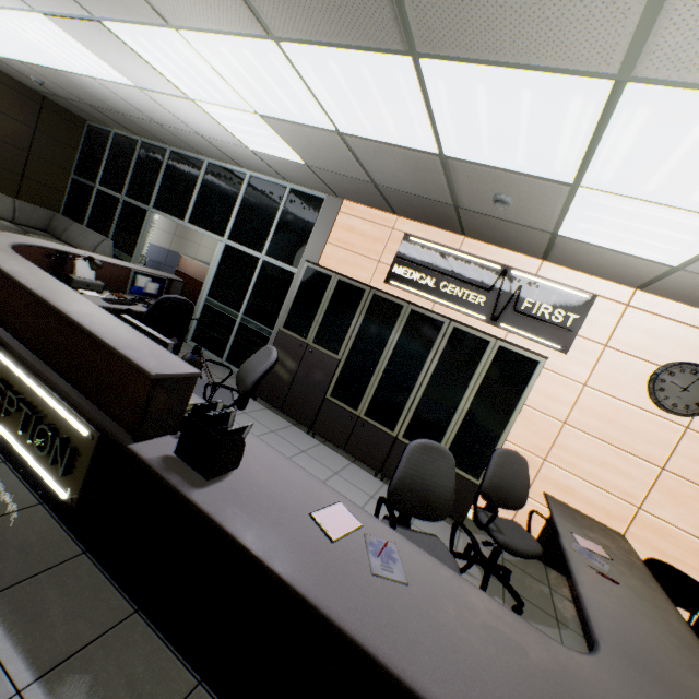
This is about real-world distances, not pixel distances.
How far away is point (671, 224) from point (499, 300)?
2.04 metres

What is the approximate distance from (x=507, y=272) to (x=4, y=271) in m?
4.80

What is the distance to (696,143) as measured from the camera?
1674 millimetres

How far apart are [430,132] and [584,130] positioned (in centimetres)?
102

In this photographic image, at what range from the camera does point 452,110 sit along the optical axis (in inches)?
86.4

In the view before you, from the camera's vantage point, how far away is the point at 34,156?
294 inches

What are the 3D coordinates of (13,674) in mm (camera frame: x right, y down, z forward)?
(-1395, 1350, 1452)

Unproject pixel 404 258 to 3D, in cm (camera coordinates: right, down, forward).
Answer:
(77, -128, 489)

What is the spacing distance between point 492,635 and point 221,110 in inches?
197

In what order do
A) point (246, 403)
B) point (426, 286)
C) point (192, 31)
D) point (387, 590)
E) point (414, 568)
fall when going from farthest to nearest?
point (426, 286) → point (246, 403) → point (192, 31) → point (414, 568) → point (387, 590)

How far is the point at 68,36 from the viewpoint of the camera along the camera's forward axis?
11.9 feet

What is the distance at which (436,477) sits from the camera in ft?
8.68

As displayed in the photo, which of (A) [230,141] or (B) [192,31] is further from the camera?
(A) [230,141]

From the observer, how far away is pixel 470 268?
4551 millimetres

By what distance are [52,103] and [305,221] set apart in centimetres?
659

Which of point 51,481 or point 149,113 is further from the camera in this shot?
point 149,113

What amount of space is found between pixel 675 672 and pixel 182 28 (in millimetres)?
5226

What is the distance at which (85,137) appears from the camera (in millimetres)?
8000

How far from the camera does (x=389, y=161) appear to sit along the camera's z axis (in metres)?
3.30

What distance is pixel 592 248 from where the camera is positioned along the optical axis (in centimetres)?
330

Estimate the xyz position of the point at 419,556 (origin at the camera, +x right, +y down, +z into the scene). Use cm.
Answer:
(40, 119, 200)

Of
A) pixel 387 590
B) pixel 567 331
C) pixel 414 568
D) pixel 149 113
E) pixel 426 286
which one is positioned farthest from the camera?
pixel 149 113

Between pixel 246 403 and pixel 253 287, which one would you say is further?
pixel 253 287
